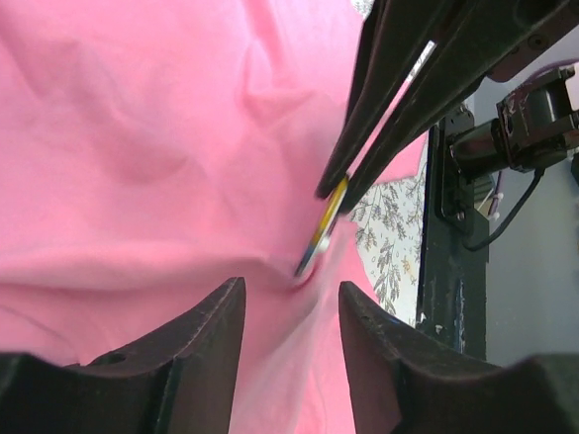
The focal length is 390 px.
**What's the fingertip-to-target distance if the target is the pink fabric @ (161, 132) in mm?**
168

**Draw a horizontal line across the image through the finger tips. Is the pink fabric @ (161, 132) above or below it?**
above

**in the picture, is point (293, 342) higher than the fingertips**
no

